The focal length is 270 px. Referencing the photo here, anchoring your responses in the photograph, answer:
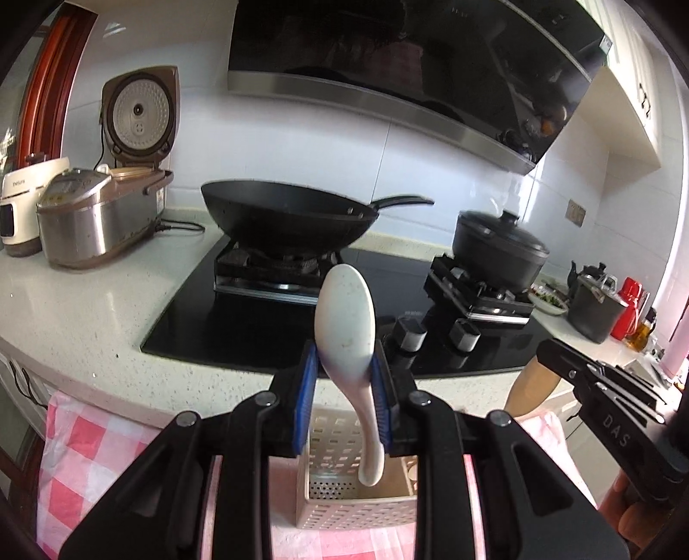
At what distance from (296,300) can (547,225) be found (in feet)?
3.56

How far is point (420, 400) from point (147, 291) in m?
0.43

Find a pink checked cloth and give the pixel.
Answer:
(100, 465)

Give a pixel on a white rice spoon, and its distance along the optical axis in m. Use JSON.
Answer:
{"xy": [346, 327], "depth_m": 0.112}

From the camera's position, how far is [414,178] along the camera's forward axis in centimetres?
72.2

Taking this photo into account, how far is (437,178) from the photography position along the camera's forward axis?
0.73 meters

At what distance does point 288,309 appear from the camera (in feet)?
1.28

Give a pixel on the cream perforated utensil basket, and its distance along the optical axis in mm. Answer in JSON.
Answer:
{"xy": [357, 502], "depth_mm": 126}

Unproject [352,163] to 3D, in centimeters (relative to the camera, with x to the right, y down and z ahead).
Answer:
(2.4, -33.3, 68.0)

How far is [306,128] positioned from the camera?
61.7cm

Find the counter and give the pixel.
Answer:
(77, 318)

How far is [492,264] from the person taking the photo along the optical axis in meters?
0.47

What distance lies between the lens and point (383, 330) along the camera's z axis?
39.7 cm

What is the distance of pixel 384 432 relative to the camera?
0.07 meters

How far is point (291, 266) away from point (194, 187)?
0.48m

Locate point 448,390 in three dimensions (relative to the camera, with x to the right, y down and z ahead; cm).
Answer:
(13.7, 13.8, 30.5)

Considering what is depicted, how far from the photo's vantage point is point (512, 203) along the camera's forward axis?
2.626 feet

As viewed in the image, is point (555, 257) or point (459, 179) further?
point (555, 257)

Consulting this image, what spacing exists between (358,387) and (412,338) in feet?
0.79

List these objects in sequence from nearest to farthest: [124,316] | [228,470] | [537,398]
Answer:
[228,470], [537,398], [124,316]

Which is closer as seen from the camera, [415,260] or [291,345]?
[291,345]

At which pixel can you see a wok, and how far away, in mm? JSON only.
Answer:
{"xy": [288, 215], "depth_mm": 306}
